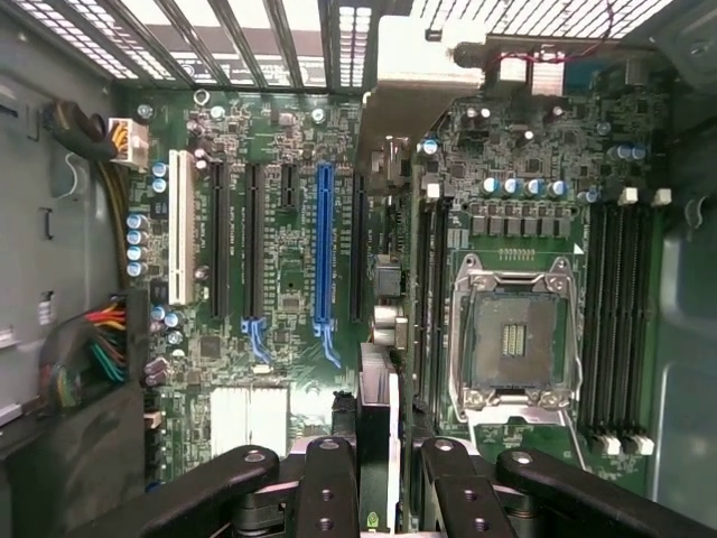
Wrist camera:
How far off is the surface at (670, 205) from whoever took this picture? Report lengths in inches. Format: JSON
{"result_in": 10.3}
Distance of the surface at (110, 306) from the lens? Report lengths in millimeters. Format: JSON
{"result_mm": 232}
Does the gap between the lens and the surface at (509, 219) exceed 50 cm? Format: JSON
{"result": false}
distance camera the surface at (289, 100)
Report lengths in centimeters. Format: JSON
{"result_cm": 25.7}
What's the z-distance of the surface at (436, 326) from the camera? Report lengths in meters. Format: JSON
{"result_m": 0.264}
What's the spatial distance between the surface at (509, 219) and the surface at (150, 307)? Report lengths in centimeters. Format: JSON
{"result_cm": 21.7}
